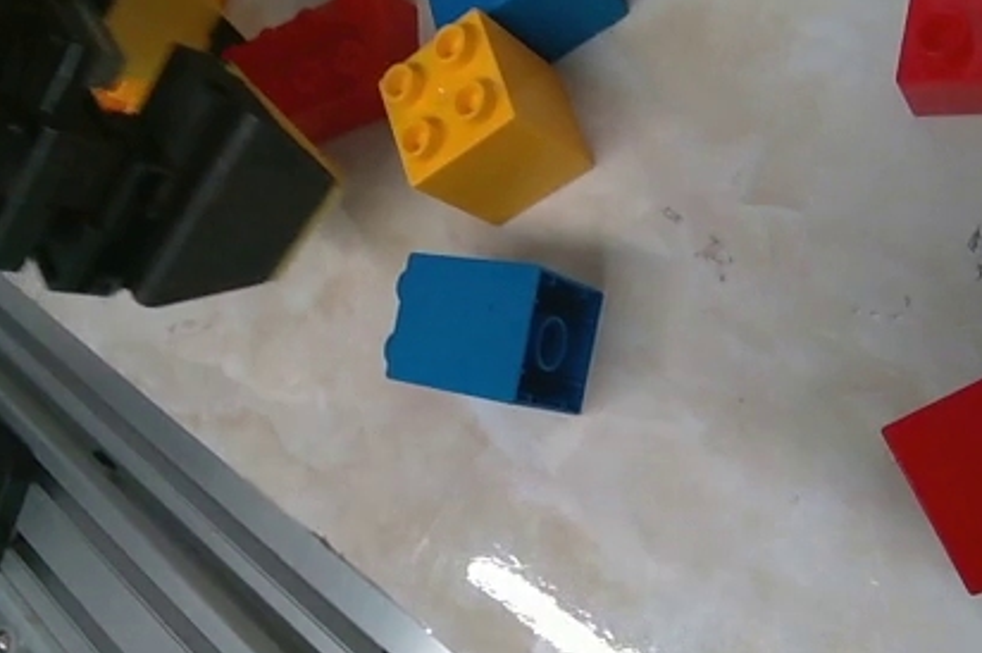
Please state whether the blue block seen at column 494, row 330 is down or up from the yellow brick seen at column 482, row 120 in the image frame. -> down
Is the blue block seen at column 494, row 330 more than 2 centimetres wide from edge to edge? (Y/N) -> Y
